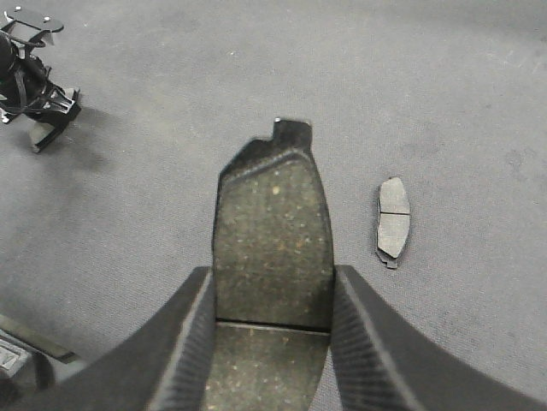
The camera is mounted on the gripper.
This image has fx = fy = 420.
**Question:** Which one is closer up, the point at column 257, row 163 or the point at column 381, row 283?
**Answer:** the point at column 257, row 163

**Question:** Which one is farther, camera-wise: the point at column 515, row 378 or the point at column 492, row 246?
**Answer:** the point at column 492, row 246

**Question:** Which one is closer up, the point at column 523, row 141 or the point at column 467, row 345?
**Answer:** the point at column 467, row 345

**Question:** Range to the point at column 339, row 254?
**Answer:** roughly 0.483 meters

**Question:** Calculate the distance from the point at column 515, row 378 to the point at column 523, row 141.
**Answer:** roughly 0.279 meters

